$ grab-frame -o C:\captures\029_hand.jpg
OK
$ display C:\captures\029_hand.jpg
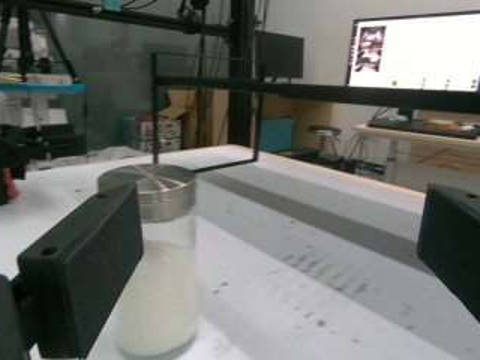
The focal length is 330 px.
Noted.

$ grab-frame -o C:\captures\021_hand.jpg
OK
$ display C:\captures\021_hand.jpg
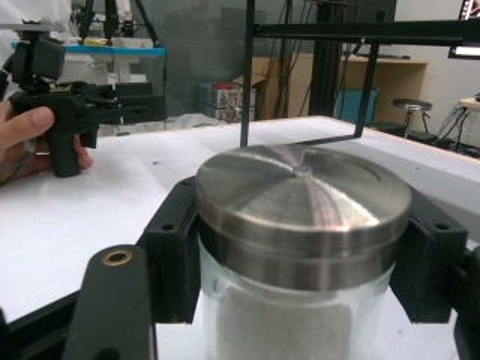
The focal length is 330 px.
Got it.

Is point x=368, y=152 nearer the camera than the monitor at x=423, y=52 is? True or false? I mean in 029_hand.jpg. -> false
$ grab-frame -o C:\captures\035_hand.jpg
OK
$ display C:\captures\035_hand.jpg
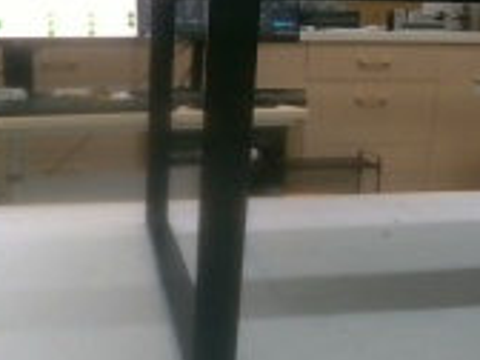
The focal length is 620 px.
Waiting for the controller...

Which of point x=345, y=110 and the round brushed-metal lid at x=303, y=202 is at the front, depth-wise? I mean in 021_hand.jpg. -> the round brushed-metal lid at x=303, y=202
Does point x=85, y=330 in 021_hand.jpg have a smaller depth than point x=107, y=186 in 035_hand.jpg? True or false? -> true
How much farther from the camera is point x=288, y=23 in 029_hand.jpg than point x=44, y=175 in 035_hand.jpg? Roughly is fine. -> 142 centimeters
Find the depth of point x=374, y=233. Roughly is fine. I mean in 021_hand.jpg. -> 7 centimeters
